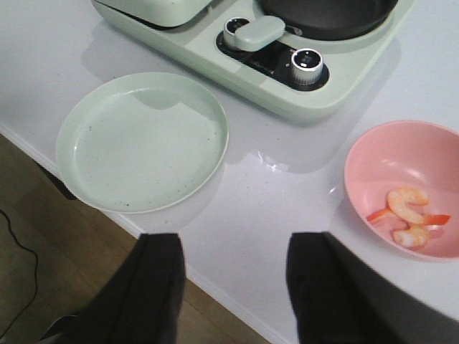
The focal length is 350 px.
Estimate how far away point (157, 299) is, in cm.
8.3
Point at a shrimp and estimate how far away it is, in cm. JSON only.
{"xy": [417, 236], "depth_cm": 32.2}
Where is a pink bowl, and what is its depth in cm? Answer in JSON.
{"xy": [400, 153], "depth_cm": 35.5}
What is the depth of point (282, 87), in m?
0.36
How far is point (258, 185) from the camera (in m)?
0.37
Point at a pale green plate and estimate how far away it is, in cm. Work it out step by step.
Pixel: (142, 141)
Opposite edges: (57, 142), (226, 142)
Size in pixels = 226 − 57 = 169 px
True size ≈ 18.4 cm
Distance = focal length × true size ÷ size in pixels = 350 × 18.4 ÷ 169 = 38.1 cm
